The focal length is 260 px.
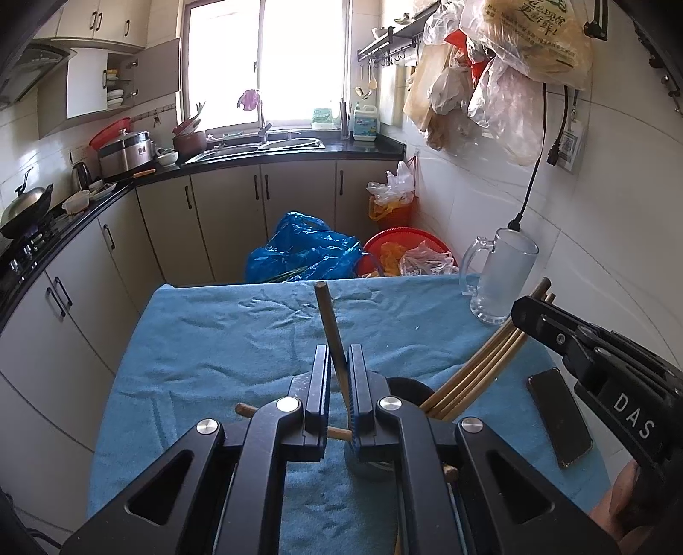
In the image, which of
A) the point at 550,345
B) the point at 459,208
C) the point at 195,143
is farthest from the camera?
the point at 195,143

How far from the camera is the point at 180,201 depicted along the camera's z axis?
3.710 feet

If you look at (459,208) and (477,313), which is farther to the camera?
(459,208)

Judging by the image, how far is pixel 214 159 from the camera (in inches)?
43.95

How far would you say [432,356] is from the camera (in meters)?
0.35

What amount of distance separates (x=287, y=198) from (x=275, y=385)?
110.4cm

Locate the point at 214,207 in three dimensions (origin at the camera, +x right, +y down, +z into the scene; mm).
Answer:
(-638, -393, 1197)

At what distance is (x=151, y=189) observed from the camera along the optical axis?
1.05m

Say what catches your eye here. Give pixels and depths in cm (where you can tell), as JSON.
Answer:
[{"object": "dark round holder cup", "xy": [405, 386], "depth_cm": 21.0}, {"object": "blue bag", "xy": [303, 247]}, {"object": "red basin", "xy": [405, 243], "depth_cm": 87.3}, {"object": "blue cloth", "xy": [213, 341], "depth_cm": 35.2}]

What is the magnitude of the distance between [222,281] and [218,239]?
11.48 inches

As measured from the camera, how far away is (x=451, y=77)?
55.6 centimetres

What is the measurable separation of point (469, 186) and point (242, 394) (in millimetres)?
822

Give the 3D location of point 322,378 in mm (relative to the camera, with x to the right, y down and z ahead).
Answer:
(-6, 36, 96)

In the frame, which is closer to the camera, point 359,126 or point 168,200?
point 168,200

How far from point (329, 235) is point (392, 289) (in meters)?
0.35

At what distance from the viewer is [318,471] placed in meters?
0.22

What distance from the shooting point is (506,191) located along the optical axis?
56.3cm

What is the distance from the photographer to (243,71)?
1230mm
